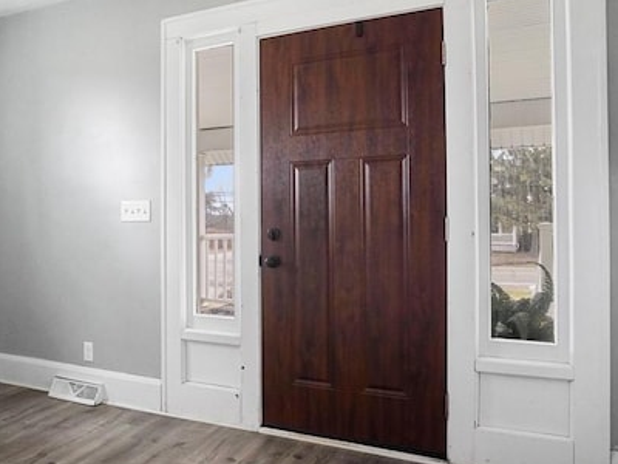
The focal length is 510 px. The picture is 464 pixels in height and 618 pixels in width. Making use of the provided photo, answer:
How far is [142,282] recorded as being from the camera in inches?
118

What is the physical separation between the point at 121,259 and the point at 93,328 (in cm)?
50

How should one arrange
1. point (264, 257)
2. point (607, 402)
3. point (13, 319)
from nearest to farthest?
point (607, 402)
point (264, 257)
point (13, 319)

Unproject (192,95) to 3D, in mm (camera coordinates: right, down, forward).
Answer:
(-676, -791, 2865)

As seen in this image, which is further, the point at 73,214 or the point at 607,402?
the point at 73,214

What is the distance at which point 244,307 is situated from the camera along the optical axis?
8.99ft

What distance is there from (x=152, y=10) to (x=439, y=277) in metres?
2.23

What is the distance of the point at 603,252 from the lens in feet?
7.34

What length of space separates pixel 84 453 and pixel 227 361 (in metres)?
0.84

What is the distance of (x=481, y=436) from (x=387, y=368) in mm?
473

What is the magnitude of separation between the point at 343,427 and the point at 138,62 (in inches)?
92.6

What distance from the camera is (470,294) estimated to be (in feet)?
7.85

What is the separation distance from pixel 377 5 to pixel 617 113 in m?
1.12

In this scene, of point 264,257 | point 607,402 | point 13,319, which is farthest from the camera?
point 13,319

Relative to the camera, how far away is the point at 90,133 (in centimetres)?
311

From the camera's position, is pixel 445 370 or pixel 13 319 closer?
pixel 445 370

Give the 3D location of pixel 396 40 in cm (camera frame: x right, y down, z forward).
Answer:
(40, -91, 247)

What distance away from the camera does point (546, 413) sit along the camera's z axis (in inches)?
91.3

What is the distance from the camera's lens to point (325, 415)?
2.62 metres

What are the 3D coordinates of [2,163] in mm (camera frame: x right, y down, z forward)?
(-2187, -490, 3380)

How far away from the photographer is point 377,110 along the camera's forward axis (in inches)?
98.3

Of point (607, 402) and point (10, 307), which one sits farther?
point (10, 307)

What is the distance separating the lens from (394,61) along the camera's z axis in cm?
247
